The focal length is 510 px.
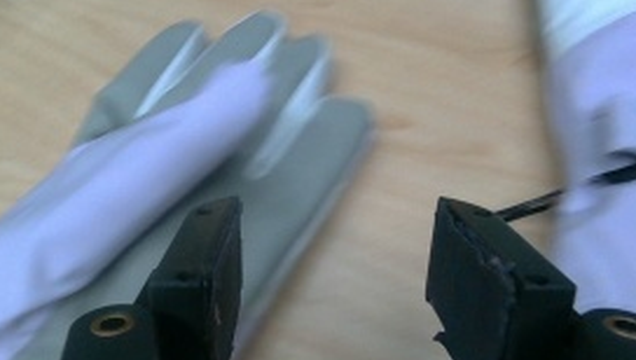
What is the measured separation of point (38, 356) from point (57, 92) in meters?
0.15

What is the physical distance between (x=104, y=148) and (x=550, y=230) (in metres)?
0.17

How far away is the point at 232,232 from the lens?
9.0cm

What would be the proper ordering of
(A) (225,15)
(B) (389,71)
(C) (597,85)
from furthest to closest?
(A) (225,15), (B) (389,71), (C) (597,85)

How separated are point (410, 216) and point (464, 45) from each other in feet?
0.35

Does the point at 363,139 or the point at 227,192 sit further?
the point at 363,139

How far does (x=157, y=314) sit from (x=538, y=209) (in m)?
0.17

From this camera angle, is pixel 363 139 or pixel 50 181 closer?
pixel 50 181

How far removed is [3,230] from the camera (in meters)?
0.16

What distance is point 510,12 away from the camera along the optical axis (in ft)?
0.91

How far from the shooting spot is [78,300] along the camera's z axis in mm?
153

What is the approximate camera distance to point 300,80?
22.0 cm

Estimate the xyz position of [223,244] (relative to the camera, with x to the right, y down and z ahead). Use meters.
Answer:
(-0.016, 0.011, 0.083)

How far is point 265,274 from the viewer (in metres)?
0.17

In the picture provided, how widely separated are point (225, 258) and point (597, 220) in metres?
0.14

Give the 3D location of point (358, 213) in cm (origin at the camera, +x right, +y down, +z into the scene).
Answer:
(1.6, 1.4, 20.6)

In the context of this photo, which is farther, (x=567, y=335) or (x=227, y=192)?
(x=227, y=192)

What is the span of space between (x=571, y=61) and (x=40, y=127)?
23.6 centimetres

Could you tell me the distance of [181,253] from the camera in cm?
7.9

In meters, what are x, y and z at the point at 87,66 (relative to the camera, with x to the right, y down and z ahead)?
(-0.119, -0.058, 0.259)

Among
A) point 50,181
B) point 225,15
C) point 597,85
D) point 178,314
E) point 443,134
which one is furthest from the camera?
point 225,15

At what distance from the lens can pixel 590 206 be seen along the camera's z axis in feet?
0.58

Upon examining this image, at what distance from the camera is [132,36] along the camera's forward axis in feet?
0.89
